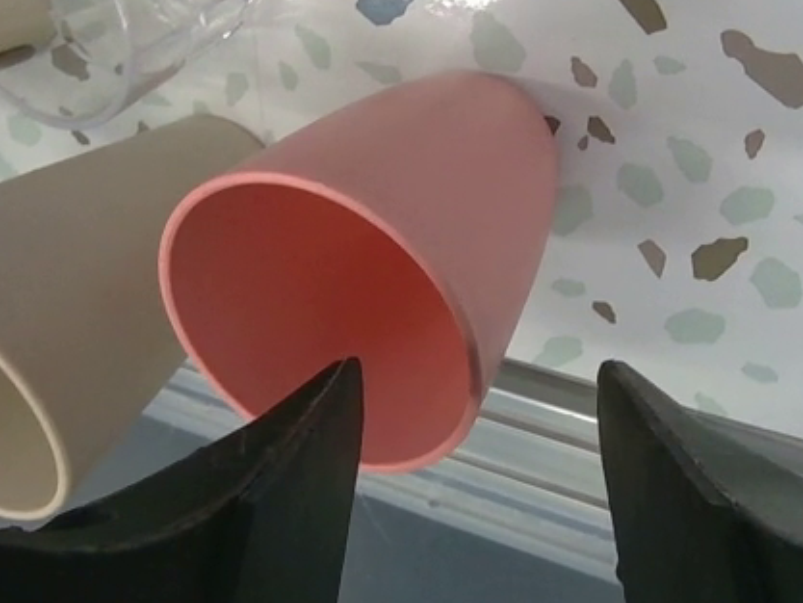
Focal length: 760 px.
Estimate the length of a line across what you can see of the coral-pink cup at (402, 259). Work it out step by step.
Real size ~ 7.2 cm
Opposite edges: (217, 177), (521, 312)
Size in pixels = sqrt((521 - 217)**2 + (312 - 177)**2) = 333 px
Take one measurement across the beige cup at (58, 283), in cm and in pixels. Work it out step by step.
Real size ~ 7.9 cm
Opposite edges: (22, 177), (114, 445)
Size in pixels = sqrt((114 - 22)**2 + (445 - 177)**2) = 283 px
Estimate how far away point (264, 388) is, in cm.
18.9
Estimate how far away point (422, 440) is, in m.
0.173
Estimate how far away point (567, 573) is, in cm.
33.8
